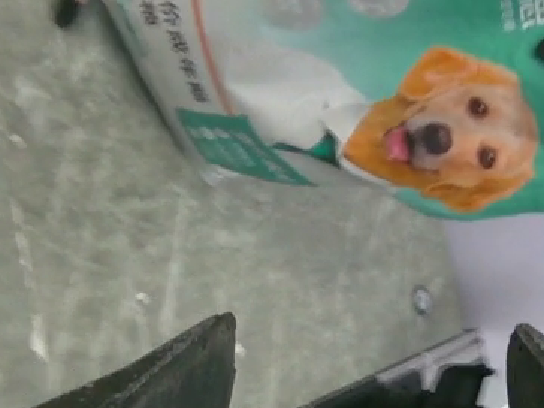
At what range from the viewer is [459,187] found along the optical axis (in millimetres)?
414

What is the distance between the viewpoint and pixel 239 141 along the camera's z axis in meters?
0.51

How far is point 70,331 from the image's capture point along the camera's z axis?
0.48 m

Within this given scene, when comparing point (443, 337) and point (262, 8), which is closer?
point (262, 8)

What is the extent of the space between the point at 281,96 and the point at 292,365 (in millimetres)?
289

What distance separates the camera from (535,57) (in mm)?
360

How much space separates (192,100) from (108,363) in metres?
0.20

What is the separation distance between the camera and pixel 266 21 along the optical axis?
44.9cm

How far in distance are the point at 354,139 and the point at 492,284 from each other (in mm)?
547

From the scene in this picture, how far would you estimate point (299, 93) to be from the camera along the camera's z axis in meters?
0.45

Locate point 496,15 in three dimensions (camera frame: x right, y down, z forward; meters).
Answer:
(0.130, -0.109, 0.364)

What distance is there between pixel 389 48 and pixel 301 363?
0.35 m

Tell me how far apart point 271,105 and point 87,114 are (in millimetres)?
151

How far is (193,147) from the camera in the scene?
555 mm

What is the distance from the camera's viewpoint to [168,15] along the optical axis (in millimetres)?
484

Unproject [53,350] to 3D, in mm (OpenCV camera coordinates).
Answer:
(-147, 101, 469)

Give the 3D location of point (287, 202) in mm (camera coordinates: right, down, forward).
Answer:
(19, -1, 670)

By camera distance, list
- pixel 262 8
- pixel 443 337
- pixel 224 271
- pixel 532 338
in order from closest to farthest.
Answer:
pixel 532 338, pixel 262 8, pixel 224 271, pixel 443 337

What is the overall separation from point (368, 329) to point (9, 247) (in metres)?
0.41

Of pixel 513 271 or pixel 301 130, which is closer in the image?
pixel 301 130

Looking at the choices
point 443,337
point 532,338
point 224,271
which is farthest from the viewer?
point 443,337

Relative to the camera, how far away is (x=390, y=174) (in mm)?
435

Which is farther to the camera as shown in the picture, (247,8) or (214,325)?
(247,8)
